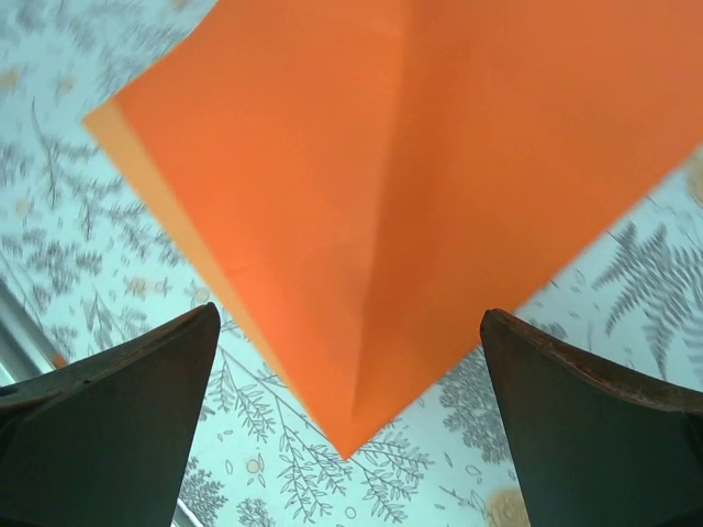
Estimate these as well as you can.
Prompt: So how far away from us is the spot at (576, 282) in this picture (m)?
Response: Approx. 0.263 meters

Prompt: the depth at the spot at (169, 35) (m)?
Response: Approx. 0.298 meters

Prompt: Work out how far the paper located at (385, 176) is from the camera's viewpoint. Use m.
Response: Approx. 0.277 meters

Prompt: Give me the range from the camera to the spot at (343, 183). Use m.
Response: Approx. 0.277 meters

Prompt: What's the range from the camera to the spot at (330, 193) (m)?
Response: Approx. 0.277 meters

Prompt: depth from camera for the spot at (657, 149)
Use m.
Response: Approx. 0.273 meters

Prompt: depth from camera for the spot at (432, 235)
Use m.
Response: Approx. 0.270 meters

